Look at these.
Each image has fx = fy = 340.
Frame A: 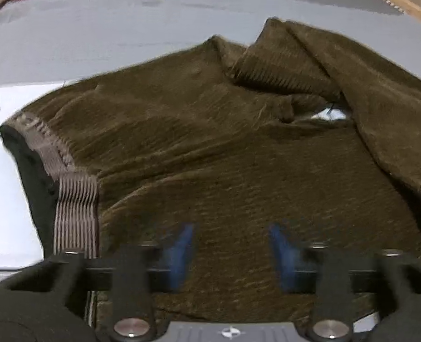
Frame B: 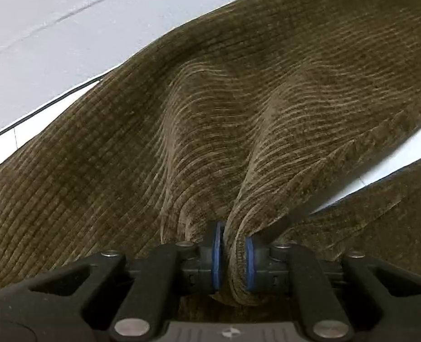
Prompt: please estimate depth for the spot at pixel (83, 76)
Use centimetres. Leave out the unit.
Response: 31.1

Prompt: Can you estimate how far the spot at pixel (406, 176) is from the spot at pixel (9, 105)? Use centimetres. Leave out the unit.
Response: 36.4

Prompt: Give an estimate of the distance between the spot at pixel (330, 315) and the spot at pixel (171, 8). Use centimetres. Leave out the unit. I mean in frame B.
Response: 35.1

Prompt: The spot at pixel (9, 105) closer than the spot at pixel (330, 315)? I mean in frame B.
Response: no

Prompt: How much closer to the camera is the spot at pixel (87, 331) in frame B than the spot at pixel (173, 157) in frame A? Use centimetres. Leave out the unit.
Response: 32.3

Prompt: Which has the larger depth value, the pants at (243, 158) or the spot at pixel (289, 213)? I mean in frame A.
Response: pants at (243, 158)

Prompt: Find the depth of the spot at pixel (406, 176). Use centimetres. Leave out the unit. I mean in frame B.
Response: 19.8

